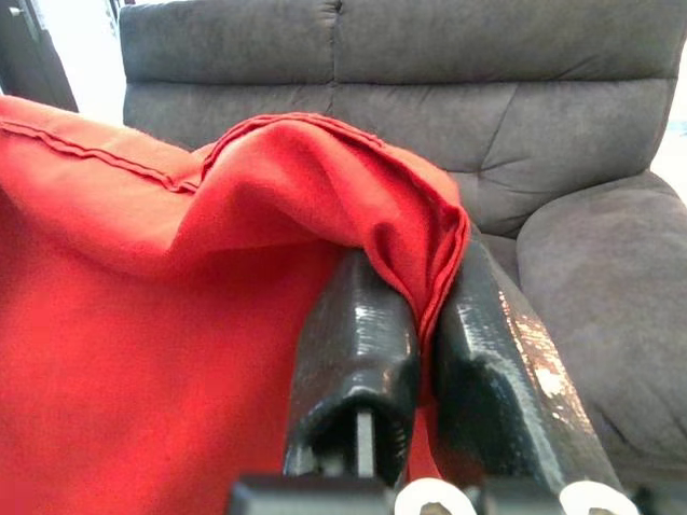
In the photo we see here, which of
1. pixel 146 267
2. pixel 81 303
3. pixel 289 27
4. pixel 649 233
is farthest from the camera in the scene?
pixel 289 27

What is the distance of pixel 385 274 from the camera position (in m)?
0.061

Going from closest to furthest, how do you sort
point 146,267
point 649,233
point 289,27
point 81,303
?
1. point 146,267
2. point 81,303
3. point 649,233
4. point 289,27

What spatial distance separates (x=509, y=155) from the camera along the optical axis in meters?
0.879

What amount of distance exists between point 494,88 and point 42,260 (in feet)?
3.070

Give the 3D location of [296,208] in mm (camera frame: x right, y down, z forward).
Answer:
(-7, -8, 67)

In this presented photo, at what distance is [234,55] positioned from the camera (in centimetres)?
105.2

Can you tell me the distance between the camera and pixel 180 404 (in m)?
0.099

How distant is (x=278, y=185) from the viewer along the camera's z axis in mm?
66

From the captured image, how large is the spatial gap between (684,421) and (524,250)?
423mm

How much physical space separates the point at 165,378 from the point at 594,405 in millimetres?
470

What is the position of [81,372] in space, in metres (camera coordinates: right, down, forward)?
(-0.064, 0.028, 0.106)

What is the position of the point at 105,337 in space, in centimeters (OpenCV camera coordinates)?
(-5.7, 1.9, 10.4)

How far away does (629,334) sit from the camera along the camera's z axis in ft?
1.547

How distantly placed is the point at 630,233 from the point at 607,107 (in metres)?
0.307

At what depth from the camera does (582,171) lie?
2.751 feet

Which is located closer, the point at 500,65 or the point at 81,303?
the point at 81,303

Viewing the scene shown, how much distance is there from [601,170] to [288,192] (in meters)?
0.933

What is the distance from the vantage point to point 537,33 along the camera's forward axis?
808mm

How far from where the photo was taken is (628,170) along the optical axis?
833mm

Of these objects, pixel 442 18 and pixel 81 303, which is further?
pixel 442 18

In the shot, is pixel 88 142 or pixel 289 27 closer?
pixel 88 142

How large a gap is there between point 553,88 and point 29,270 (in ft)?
3.107
